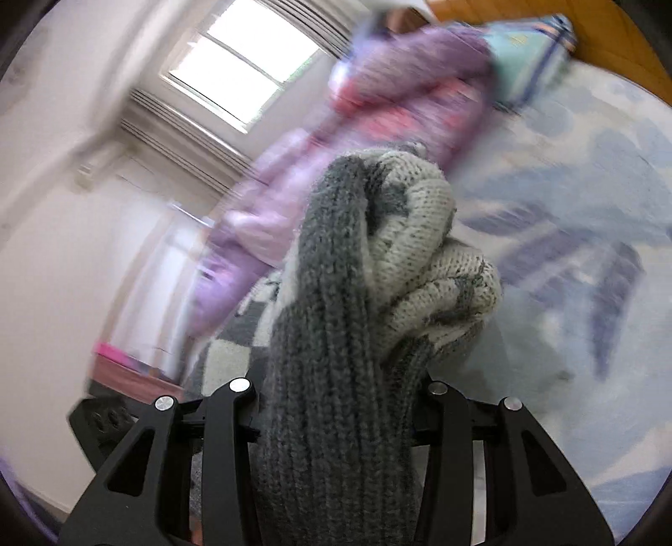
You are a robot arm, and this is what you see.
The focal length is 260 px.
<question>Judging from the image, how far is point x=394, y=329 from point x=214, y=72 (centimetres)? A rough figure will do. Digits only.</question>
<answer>342</answer>
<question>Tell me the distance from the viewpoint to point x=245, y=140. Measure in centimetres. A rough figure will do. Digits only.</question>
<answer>275</answer>
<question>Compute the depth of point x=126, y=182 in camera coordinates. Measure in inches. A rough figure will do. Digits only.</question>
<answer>89</answer>
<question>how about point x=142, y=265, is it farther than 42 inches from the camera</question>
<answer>yes</answer>
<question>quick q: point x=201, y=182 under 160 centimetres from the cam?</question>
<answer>no</answer>
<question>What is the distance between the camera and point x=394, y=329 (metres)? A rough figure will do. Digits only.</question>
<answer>0.08</answer>
